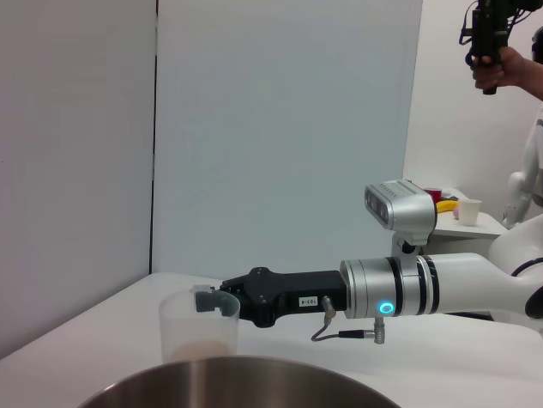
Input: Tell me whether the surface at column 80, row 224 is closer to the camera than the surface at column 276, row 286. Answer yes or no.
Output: no
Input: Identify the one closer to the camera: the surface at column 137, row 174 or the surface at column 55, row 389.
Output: the surface at column 55, row 389
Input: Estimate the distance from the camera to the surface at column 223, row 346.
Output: 48.2 cm
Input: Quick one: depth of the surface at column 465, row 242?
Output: 181.4 cm
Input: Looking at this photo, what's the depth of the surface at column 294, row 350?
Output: 63.3 cm
